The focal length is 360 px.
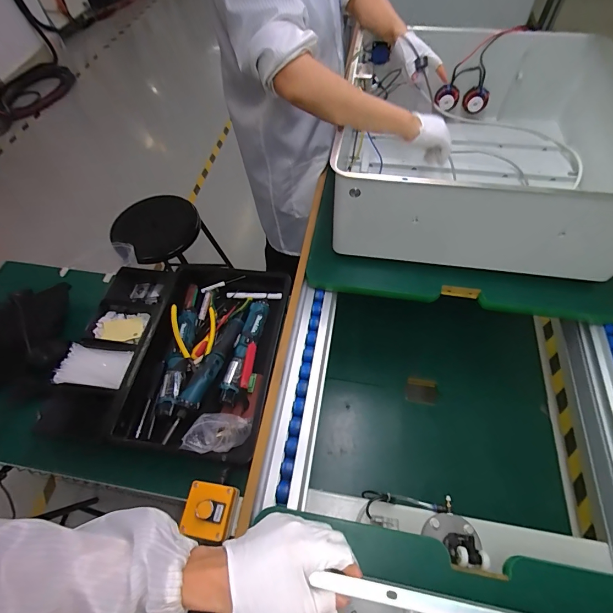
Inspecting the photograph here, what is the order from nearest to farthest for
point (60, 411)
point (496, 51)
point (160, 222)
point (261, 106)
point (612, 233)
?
1. point (612, 233)
2. point (60, 411)
3. point (261, 106)
4. point (496, 51)
5. point (160, 222)

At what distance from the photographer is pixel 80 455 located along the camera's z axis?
0.688 meters

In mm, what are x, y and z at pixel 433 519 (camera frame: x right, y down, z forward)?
(234, 393, 647)

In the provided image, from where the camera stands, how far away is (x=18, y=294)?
2.840 ft

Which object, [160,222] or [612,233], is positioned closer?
[612,233]

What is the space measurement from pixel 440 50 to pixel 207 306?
2.912 ft

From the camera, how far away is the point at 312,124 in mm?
883

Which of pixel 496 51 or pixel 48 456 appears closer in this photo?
pixel 48 456

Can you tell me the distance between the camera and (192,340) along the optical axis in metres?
0.822

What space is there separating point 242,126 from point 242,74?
0.215 m

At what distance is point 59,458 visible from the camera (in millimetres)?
697

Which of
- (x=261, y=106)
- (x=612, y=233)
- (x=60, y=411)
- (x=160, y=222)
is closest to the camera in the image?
(x=612, y=233)

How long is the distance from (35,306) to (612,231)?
1.227m

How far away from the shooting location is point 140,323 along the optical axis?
2.759ft

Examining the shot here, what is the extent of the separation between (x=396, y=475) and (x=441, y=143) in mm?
794

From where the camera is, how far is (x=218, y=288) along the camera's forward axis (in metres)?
0.903

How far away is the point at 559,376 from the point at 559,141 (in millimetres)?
984

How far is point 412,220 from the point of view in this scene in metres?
0.706

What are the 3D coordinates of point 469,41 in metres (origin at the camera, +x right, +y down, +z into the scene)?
(0.409, -0.667, 0.911)

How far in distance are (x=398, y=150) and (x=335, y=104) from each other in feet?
1.592

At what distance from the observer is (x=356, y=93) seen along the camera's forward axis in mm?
621

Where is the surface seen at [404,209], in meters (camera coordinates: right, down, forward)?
(0.187, -0.184, 0.686)

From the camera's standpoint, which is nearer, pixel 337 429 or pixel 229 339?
pixel 229 339
